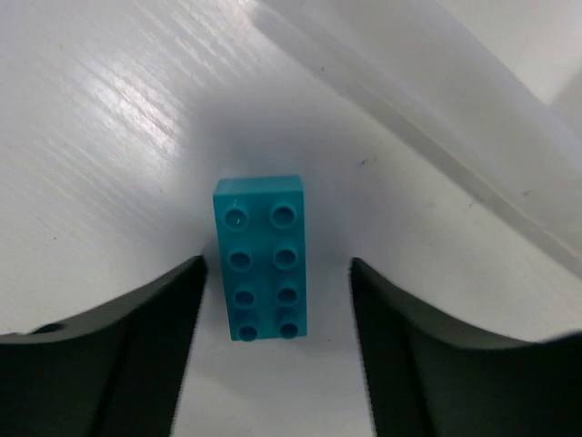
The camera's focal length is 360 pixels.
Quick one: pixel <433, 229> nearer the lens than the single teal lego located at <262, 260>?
No
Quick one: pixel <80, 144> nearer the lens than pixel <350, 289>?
Yes
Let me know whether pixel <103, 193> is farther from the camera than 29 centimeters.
No
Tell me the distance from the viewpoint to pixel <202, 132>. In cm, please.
13.0
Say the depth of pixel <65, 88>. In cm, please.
12.2
